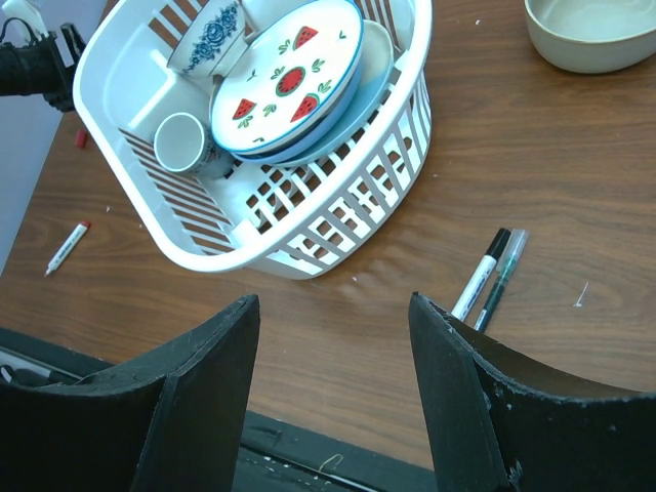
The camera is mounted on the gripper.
Which way should the gripper move sideways to bump into the dark pen at (503, 277), left or right, from the camera's view?
A. left
B. right
B

Would it be wrong to say the gripper is to the left of the dark pen at (503, 277) in the wrist camera image?
A. yes
B. no
B

